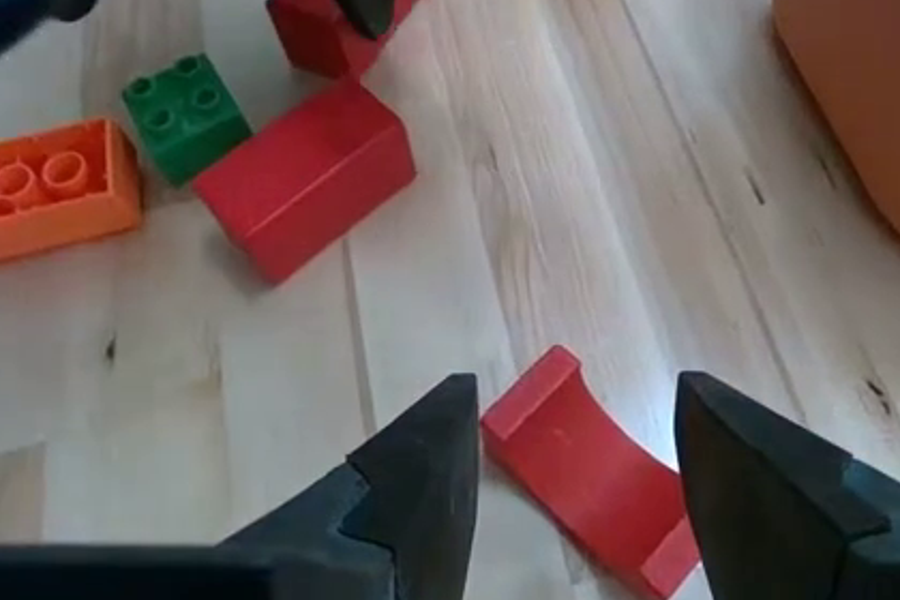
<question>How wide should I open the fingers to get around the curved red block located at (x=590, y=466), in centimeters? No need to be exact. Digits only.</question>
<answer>3</answer>
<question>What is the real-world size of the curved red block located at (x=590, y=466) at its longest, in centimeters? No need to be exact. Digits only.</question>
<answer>6</answer>
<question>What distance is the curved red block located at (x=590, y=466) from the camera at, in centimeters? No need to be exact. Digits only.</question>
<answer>19</answer>
